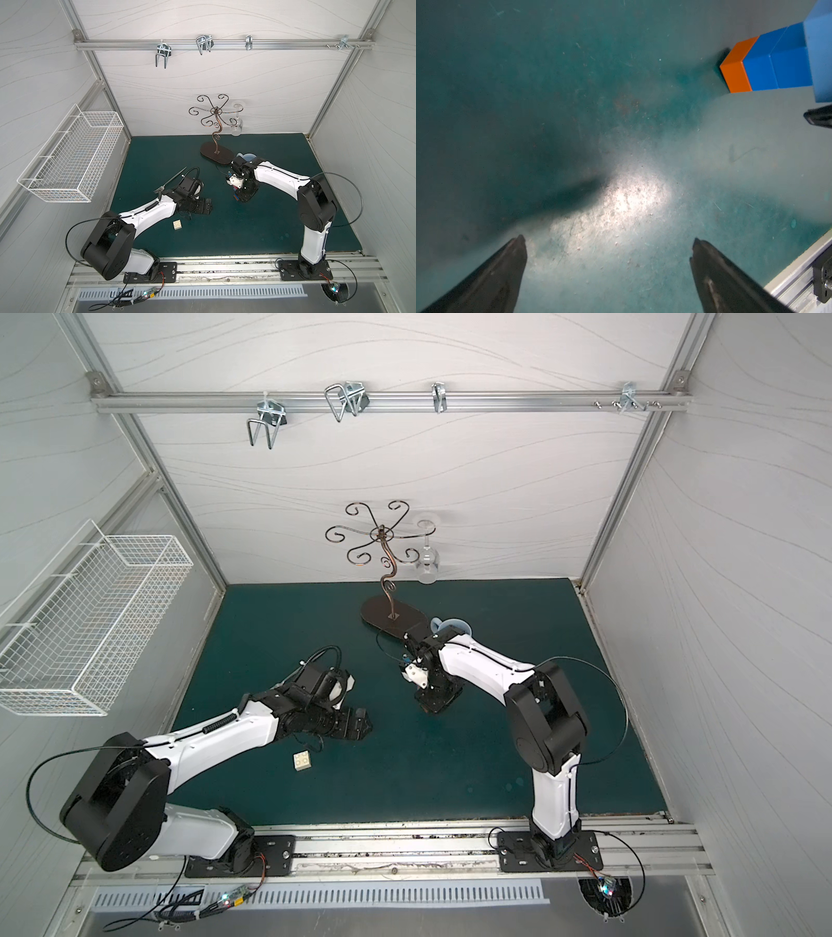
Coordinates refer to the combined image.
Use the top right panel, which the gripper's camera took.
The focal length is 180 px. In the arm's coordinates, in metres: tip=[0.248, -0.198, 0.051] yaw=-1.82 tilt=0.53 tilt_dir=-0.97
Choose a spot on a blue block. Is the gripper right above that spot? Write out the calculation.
Blue block: pixel (795, 56)
Going straight down, the gripper lands at: (590, 219)
Error right in the image ~ 0.122 m
Error up in the image ~ 0.106 m
Image right, in the arm's axes = (cos(yaw), sin(yaw)) = (cos(-1.82), sin(-1.82)) = (-0.247, -0.969)
Image up, in the arm's axes = (-sin(yaw), cos(yaw)) = (0.969, -0.247)
Move = error right * image right + error up * image up = 0.122 * (-0.247, -0.969) + 0.106 * (0.969, -0.247) = (0.073, -0.144) m
Goal = tip + move = (0.248, -0.198) + (0.073, -0.144) = (0.321, -0.342) m
Distance to move = sqrt(0.073**2 + (-0.144)**2) = 0.161 m
Lined up (within 0.02 m)? 0.161 >= 0.02, so no
